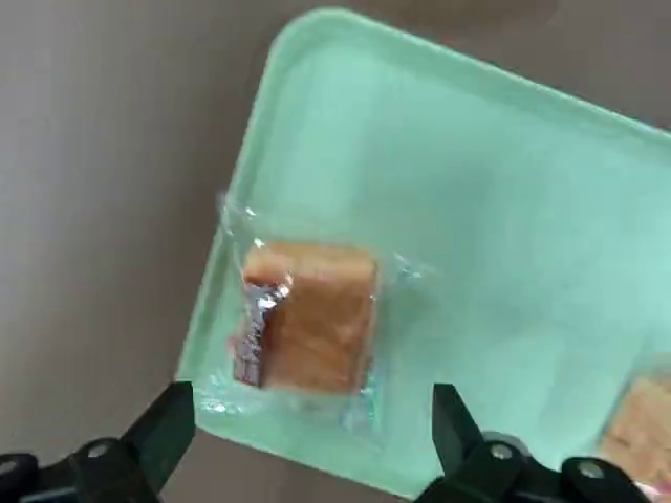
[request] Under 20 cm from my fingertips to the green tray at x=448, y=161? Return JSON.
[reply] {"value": true}
